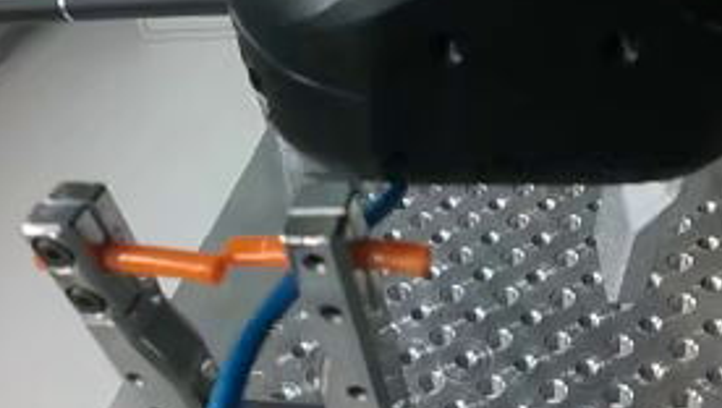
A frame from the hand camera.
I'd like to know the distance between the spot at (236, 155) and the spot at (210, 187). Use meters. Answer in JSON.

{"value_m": 0.09}

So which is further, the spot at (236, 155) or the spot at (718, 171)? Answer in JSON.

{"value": "spot at (236, 155)"}

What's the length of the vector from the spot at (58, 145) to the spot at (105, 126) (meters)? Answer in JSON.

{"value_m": 0.10}

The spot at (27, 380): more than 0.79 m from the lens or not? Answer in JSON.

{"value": true}

